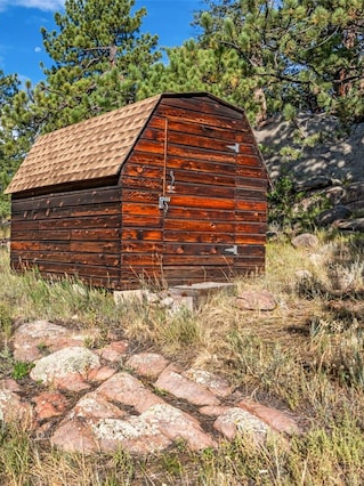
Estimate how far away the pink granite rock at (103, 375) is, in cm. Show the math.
Endpoints: (88, 382), (113, 367)
True size ≈ 31.9 cm
Size in the image = √((113 - 88)² + (382 - 367)²) = 29 px
Focal length ≈ 460 px
Distance from the camera = focal length · true size / size in the image = 460 · 31.9 / 29 = 506.0 cm
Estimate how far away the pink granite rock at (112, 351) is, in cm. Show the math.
Endpoints: (101, 359), (129, 343)
True size ≈ 38.2 cm
Size in the image = √((129 - 101)² + (359 - 343)²) = 32 px
Distance from the camera = focal length · true size / size in the image = 460 · 38.2 / 32 = 549.1 cm
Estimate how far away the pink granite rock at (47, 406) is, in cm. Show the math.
Endpoints: (31, 401), (68, 401)
True size ≈ 35.4 cm
Size in the image = 68 - 31 = 37 px
Distance from the camera = focal length · true size / size in the image = 460 · 35.4 / 37 = 440.1 cm
